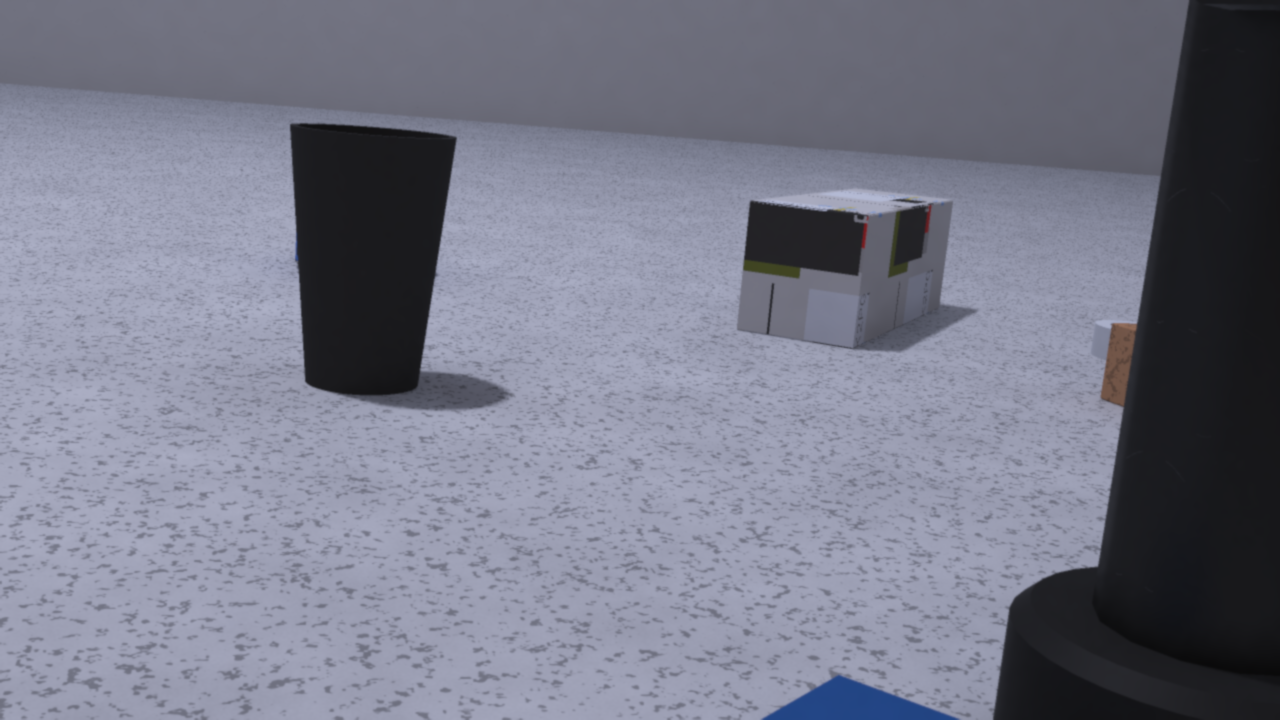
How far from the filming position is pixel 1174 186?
280 millimetres

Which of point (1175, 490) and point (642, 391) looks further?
point (642, 391)

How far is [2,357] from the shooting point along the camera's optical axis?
1.950ft

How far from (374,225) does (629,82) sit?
117.41 inches

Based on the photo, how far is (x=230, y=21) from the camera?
127.73 inches

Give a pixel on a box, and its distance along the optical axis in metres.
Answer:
(842, 264), 0.787 metres

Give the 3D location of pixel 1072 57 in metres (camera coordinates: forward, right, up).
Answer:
(3.718, 1.154, 0.807)

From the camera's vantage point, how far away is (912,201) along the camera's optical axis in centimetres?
91.3

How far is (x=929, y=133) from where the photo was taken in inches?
144.73

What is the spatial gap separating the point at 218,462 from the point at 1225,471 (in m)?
0.328

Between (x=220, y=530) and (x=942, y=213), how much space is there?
64.3 centimetres

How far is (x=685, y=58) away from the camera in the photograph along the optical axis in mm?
3494

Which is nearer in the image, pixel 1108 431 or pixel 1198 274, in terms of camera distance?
pixel 1198 274

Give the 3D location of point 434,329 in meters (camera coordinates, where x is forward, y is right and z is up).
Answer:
(0.741, -0.109, 0.016)

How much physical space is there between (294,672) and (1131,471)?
19.1cm

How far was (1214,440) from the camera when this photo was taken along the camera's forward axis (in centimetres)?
27.3

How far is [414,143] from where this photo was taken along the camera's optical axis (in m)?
0.560

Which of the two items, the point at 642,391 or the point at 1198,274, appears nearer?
the point at 1198,274
